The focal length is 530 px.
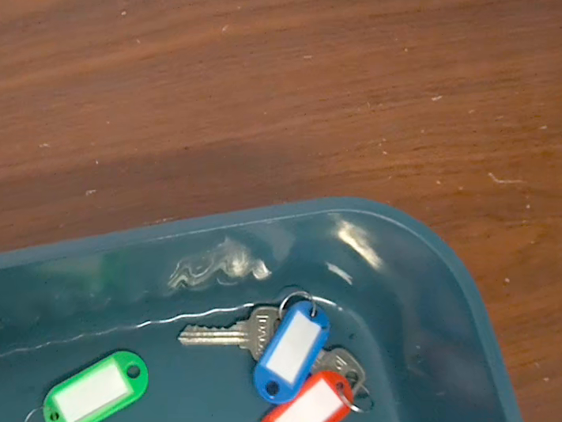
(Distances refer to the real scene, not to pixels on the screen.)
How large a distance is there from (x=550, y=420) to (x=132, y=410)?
20.2cm

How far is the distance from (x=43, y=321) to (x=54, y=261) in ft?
0.16

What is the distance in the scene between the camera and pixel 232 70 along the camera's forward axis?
308mm

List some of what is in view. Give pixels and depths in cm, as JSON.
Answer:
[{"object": "green-tagged key", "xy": [98, 393], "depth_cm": 20.8}, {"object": "blue-tagged key", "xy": [291, 352], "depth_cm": 23.9}]

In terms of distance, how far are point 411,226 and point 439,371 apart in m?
0.06

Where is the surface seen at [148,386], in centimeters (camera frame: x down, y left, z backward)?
(7.3, 5.9, -22.3)

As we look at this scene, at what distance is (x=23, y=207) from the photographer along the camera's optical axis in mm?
246

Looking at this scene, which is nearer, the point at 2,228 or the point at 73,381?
the point at 73,381

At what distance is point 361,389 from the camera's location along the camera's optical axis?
248mm

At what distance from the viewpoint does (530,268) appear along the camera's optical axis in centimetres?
30.6

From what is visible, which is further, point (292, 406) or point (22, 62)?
point (22, 62)

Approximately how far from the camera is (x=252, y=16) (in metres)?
0.33

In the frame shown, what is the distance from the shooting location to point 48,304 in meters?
0.20

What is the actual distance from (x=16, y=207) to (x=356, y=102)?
188 millimetres

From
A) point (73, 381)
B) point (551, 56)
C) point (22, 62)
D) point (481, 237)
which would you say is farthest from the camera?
point (551, 56)

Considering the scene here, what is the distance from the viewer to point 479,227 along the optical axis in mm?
308

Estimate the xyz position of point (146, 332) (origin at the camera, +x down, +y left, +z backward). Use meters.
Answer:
(0.052, 0.061, -0.232)

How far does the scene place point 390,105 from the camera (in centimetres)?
32.4
